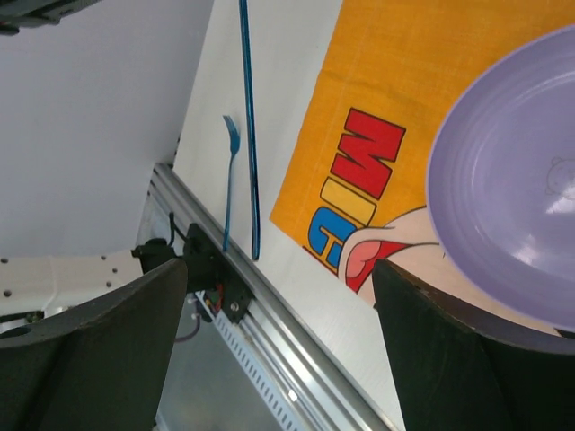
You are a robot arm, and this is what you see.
Sweeping your eyes across from the left edge, would the round lilac plastic plate @ column 501, row 168 be seen after or before the midpoint?
=> After
If a plan requires the fork @ column 234, row 136 to be left of the gripper in the camera view, is that requirement met?
=> Yes
